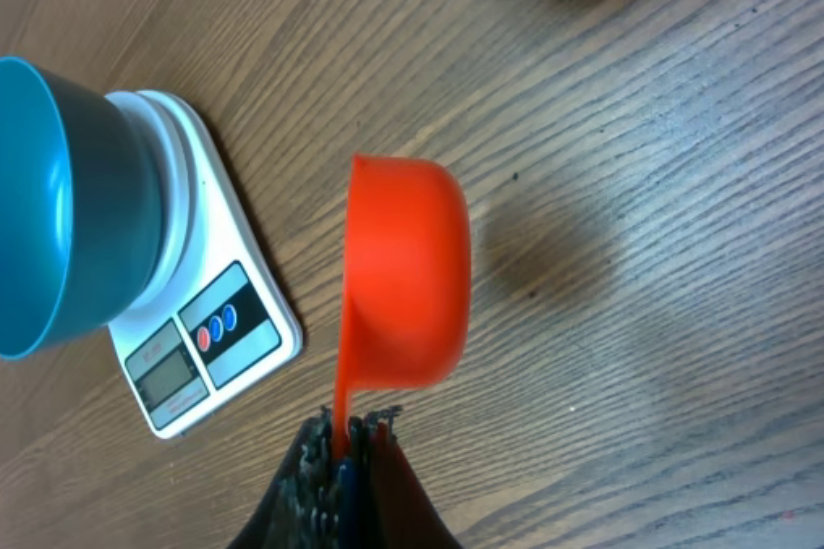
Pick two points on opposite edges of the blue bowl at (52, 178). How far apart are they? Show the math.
True span ≈ 13.7 cm
Edges: (55, 75), (55, 344)
Span in the image = 344 - 75 = 269 px
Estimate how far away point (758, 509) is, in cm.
18.0
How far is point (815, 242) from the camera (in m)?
0.170
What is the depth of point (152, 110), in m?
0.318
